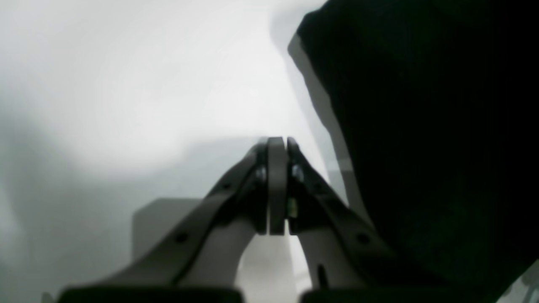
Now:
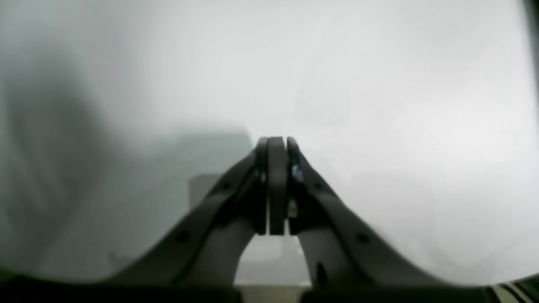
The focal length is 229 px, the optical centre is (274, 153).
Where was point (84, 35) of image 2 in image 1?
out of view
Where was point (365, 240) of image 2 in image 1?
on the gripper
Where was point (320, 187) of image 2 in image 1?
on the gripper
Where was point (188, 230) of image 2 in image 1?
on the gripper
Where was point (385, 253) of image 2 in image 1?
on the gripper
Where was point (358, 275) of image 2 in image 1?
on the gripper
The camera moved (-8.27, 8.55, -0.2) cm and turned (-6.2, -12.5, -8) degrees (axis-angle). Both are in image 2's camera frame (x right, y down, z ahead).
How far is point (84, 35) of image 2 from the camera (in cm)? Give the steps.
Same point in image 1: out of view, so can't triangulate
Depth by eye ≈ 14.1 cm
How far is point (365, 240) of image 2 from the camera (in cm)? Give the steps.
Same point in image 1: it moves with the camera, so can't triangulate
Depth by eye ≈ 6.3 cm
